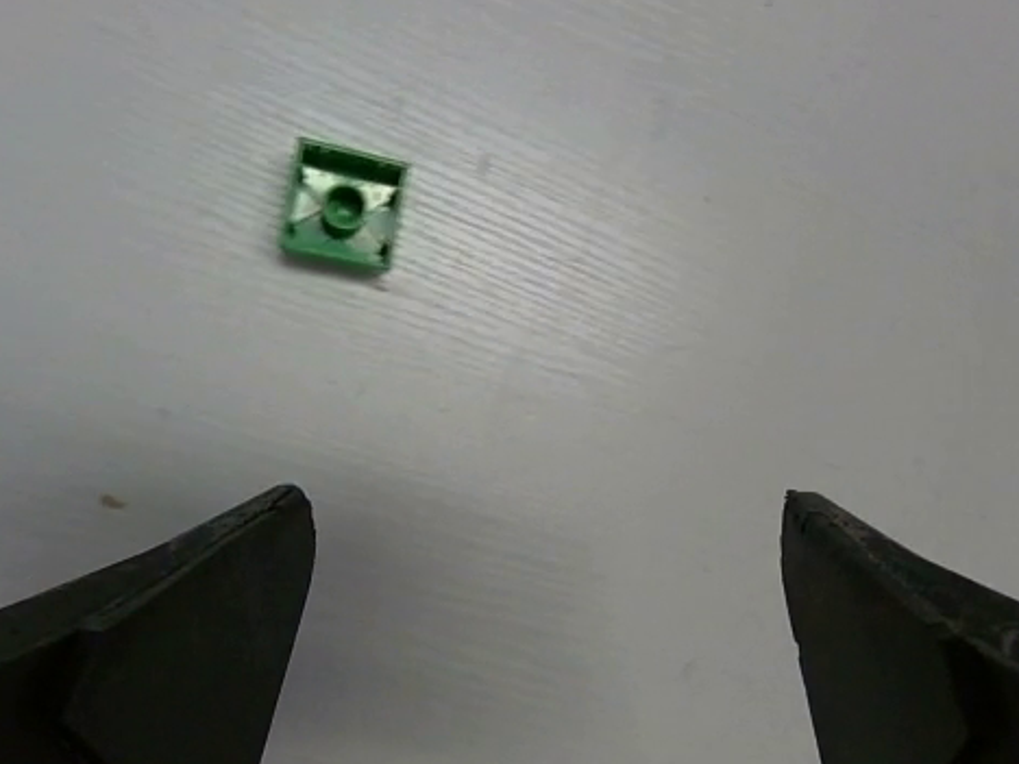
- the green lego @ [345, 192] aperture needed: 3.1 cm.
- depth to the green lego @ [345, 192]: 25.0 cm.
